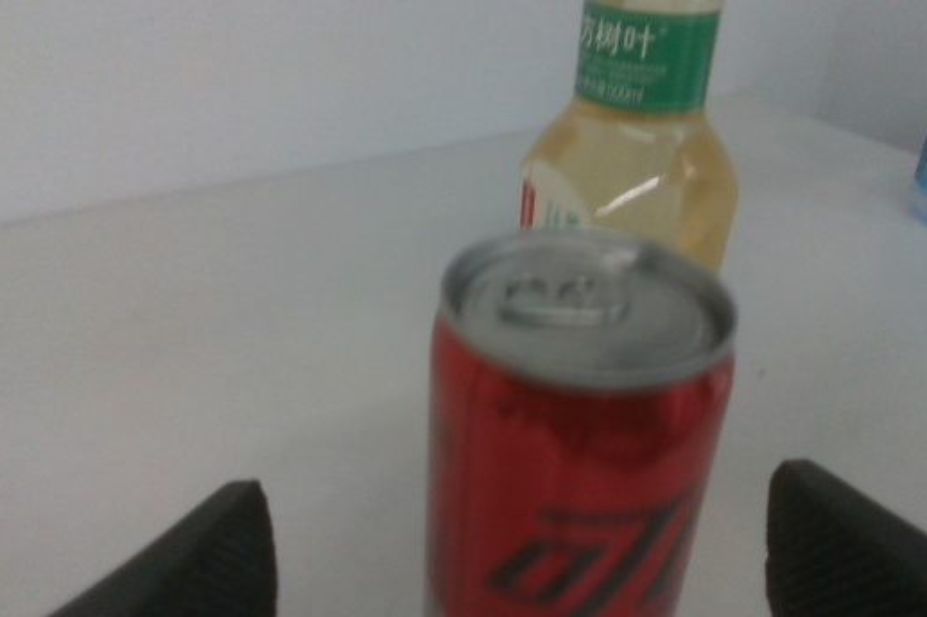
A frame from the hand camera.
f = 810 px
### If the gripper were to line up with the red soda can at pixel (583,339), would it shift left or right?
right

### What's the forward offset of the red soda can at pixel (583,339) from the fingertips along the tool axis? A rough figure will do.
3 centimeters

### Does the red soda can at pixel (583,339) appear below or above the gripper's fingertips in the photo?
above

